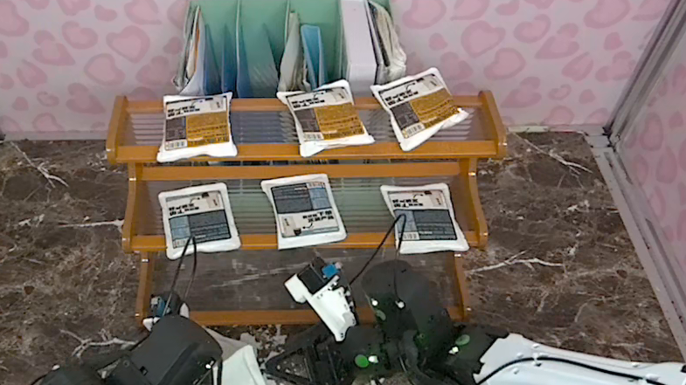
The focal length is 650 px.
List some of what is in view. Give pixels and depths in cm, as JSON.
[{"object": "white binder", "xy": [355, 17], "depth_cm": 103.8}, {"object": "green file organizer", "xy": [254, 44], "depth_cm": 110.6}]
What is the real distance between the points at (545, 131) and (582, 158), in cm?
9.4
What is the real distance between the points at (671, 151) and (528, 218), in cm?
27.6
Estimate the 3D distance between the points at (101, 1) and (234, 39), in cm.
22.4
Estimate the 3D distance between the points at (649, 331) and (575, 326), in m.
0.109
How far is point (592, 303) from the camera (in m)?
1.004
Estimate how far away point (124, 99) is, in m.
0.859
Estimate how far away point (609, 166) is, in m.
1.214
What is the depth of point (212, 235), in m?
0.880
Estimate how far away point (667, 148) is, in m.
1.139
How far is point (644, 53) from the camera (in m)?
1.139
